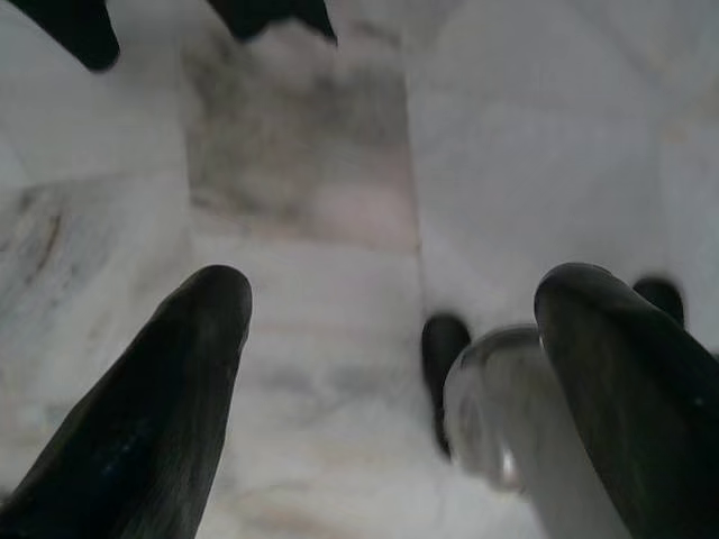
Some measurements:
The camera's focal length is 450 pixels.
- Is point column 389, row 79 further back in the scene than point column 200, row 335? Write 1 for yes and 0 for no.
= 1
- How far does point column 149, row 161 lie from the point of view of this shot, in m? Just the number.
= 0.622
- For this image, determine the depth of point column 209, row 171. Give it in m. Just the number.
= 0.617
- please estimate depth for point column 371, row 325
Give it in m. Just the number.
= 0.601
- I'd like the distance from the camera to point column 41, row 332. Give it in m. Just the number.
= 0.631
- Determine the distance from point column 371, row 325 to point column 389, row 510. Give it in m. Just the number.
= 0.249
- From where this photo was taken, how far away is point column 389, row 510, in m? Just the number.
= 0.601
